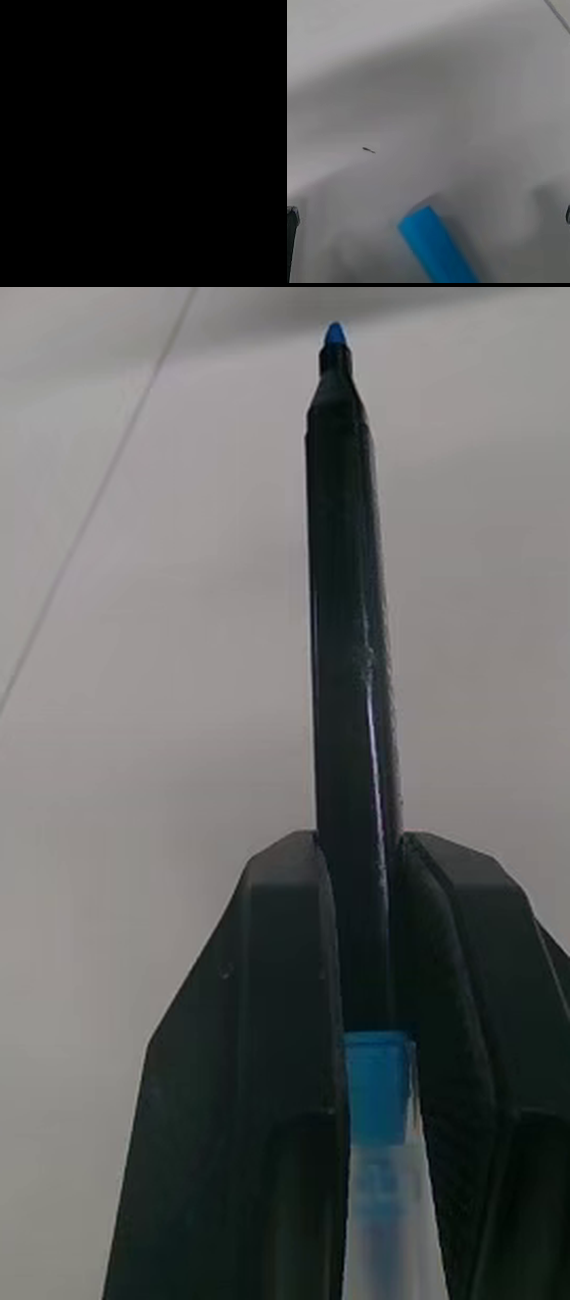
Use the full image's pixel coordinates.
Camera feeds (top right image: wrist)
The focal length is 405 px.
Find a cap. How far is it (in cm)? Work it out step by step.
Pixel: (444, 264)
Edges: (428, 276), (462, 254)
Apparent span = sqrt((462 - 428)**2 + (276 - 254)**2) = 40 px
True span ~ 1.1 cm
Depth = focal length * true span / apparent span = 405 * 1.1 / 40 = 11.1 cm
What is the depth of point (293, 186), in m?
0.12
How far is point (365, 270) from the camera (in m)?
0.11
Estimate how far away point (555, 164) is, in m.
0.13
